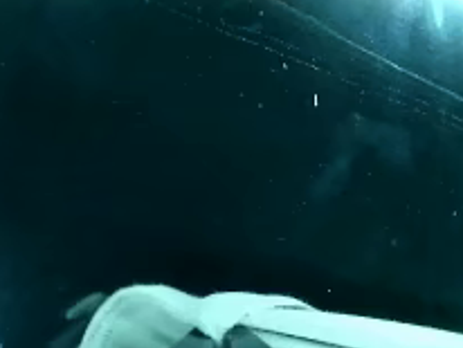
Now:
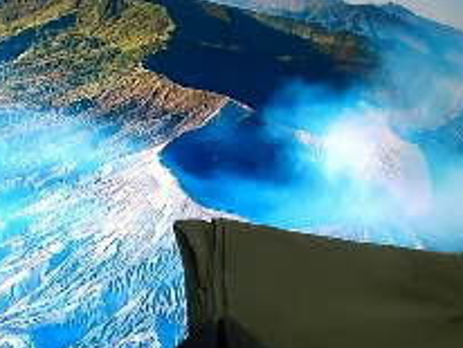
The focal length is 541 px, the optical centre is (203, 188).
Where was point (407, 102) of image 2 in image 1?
out of view
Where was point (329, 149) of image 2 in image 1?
out of view
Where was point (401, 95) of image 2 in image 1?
out of view
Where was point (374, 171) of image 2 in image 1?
out of view
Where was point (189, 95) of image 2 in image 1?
out of view
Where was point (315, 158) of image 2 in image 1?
out of view
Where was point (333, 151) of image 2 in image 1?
out of view
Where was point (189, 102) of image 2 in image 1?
out of view
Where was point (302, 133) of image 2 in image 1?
out of view
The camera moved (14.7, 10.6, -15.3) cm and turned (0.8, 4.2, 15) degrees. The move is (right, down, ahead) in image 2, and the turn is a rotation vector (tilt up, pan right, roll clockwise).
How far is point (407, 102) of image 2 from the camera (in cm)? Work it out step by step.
Match in image 1: out of view, so can't triangulate
Estimated depth ≈ 47.6 cm
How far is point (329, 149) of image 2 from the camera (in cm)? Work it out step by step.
Match in image 1: out of view, so can't triangulate
Estimated depth ≈ 42.4 cm
